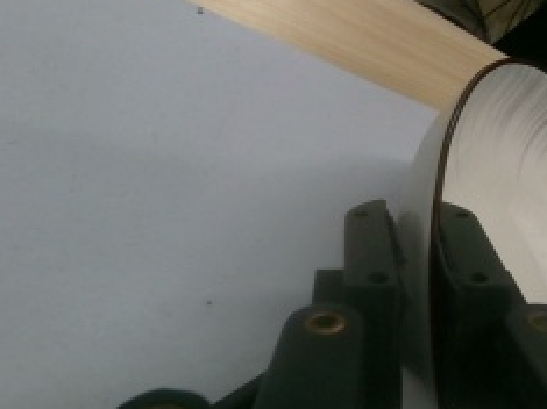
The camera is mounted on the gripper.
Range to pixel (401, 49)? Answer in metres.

About 0.260 metres from the camera.

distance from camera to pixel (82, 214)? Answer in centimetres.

That's 11.9 centimetres.

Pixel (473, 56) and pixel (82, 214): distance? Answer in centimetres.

That's roughly 26.2 centimetres.

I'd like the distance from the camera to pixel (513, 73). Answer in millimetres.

Its depth is about 155 millimetres.

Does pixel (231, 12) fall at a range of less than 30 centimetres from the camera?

yep

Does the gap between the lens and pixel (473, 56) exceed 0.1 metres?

yep

